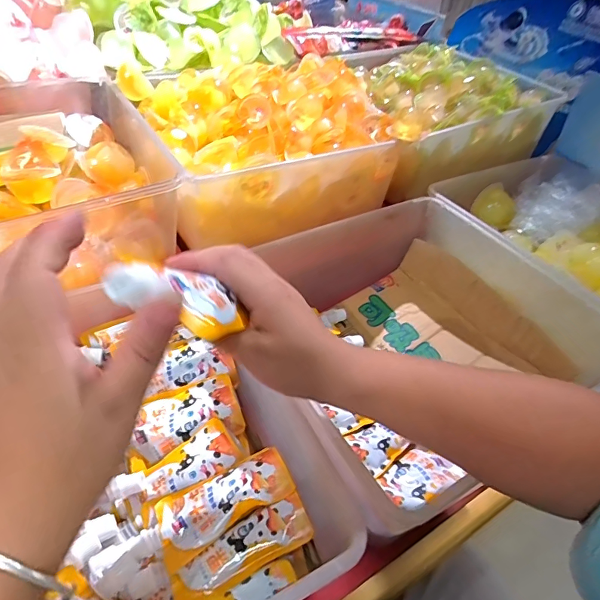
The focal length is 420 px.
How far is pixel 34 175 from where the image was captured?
1.461 feet

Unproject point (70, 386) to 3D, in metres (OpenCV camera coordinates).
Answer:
(-0.089, 0.033, 0.165)

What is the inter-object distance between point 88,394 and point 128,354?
0.021 m

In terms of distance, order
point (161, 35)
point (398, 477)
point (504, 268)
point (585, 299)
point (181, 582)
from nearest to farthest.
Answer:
point (181, 582)
point (398, 477)
point (585, 299)
point (504, 268)
point (161, 35)

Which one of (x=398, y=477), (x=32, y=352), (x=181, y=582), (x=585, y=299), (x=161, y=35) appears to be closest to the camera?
(x=32, y=352)

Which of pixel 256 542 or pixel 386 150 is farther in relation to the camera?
pixel 386 150

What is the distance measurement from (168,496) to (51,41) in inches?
23.40

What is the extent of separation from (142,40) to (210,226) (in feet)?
1.223

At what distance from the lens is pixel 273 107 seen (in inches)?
21.25

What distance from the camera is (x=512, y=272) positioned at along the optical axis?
475mm

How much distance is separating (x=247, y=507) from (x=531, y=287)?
1.194 ft

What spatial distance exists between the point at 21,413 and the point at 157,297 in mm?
66

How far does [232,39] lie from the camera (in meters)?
0.646

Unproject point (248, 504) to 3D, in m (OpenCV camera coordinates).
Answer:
(-0.038, 0.150, 0.312)

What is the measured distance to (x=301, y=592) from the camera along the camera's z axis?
0.232m

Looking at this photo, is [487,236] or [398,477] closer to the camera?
[398,477]

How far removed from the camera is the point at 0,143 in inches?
19.95

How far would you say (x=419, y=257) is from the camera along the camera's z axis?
1.832 ft

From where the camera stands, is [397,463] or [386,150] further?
[386,150]

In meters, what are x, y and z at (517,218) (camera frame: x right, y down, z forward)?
(0.316, -0.119, 0.618)

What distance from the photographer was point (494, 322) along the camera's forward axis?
48.8 centimetres

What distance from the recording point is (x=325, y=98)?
1.831ft

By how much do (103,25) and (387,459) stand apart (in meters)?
0.716
